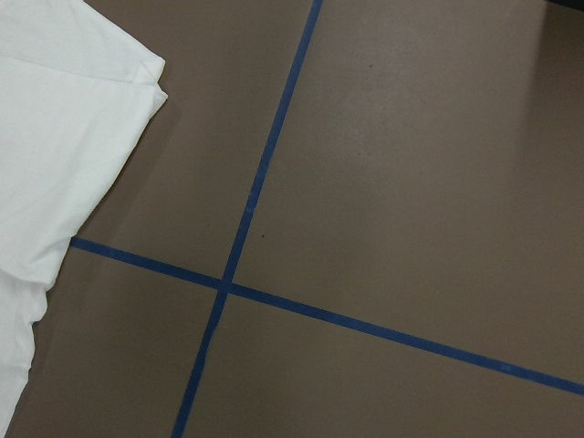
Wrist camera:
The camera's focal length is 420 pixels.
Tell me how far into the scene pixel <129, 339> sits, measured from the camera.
About 39.4 cm from the camera.

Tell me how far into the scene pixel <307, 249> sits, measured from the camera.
About 41.6 cm from the camera.

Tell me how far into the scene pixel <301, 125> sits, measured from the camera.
About 43.8 cm from the camera.

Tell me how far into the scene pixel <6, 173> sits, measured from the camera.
About 41.6 cm from the camera.

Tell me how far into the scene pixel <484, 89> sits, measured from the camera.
About 45.2 cm from the camera.

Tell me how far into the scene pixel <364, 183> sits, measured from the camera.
About 42.9 cm from the camera.

